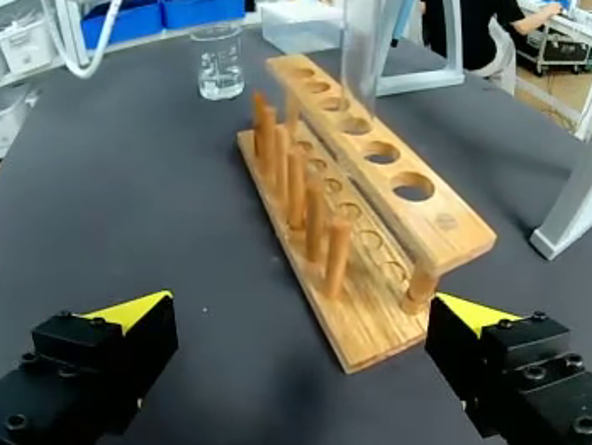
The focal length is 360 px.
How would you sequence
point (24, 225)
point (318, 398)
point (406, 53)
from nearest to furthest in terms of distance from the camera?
point (318, 398) < point (24, 225) < point (406, 53)

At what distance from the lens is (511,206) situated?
267 millimetres

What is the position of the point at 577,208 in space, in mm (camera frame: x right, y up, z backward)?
(199, 2, -196)

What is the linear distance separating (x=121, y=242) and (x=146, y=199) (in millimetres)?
50

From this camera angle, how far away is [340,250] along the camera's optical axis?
173mm

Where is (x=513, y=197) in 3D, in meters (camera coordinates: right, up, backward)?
(0.191, 0.016, -0.274)

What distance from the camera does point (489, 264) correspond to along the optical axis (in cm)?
22.8

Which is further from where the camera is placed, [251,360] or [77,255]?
[77,255]

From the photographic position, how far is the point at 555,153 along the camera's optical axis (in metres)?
0.319

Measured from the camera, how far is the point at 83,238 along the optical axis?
0.257 meters

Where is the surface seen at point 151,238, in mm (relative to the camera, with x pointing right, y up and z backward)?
(-110, -15, -258)

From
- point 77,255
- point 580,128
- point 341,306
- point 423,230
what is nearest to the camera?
point 423,230

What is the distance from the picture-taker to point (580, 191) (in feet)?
0.631

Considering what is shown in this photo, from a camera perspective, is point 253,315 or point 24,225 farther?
point 24,225

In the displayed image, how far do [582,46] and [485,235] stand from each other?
397.9 cm

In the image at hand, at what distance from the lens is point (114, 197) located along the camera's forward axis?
0.292 meters

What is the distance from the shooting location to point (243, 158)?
0.327m

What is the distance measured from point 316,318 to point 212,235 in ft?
0.331

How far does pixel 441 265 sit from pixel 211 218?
0.189 meters

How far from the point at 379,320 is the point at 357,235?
66mm

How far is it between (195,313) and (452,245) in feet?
0.506

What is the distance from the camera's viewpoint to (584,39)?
108.6 cm

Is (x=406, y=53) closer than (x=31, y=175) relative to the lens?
No
